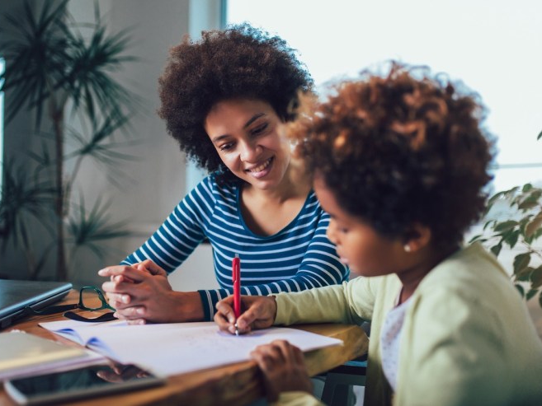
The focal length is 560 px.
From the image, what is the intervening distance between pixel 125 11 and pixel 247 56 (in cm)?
175

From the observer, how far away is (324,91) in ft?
2.93

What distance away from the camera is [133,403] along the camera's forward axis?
0.59m

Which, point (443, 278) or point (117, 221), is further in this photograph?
point (117, 221)

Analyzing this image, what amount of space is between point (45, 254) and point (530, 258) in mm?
2438

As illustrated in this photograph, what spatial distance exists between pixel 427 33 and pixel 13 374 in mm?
2015

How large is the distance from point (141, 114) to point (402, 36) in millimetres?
1380

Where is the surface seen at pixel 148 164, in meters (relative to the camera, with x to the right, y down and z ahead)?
(-0.64, -0.20, 2.92)

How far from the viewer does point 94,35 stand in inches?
113

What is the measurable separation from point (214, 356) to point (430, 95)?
0.46m

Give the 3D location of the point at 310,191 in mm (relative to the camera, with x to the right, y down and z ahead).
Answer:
(106, -31, 1516)

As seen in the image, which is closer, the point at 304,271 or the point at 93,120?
the point at 304,271

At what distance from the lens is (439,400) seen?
2.18 ft

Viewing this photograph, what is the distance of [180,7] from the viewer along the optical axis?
2.78 meters

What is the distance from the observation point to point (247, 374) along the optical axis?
0.73 metres

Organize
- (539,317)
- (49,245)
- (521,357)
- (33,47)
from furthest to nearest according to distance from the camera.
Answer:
(49,245), (33,47), (539,317), (521,357)

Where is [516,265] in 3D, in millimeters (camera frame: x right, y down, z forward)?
(666, 170, 1536)

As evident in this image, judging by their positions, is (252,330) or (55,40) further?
(55,40)

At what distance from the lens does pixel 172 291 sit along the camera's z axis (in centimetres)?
107

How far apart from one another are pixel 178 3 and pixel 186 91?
4.74 feet

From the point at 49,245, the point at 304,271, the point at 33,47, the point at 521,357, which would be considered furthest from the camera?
the point at 49,245

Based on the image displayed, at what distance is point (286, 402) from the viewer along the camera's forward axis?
28.6 inches

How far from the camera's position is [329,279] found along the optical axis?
51.2 inches
